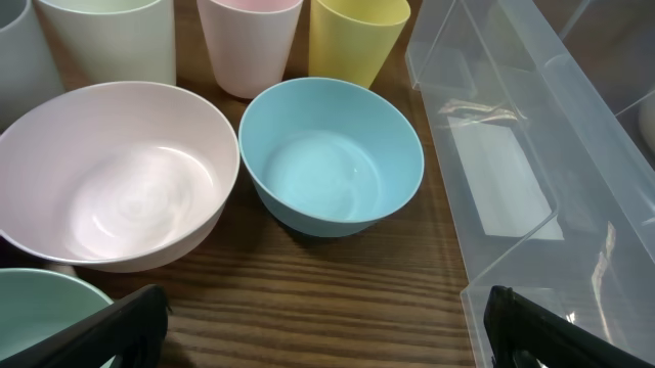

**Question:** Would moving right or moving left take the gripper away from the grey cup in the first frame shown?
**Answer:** Right

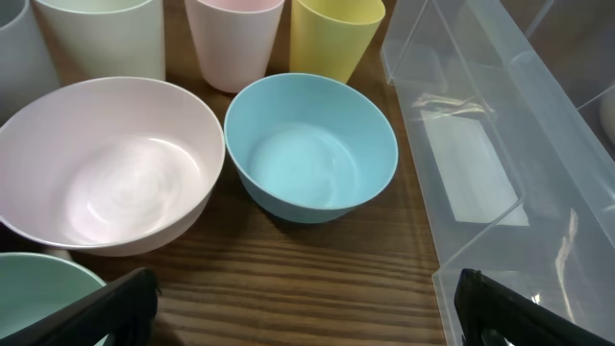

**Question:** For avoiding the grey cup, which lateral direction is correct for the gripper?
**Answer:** Right

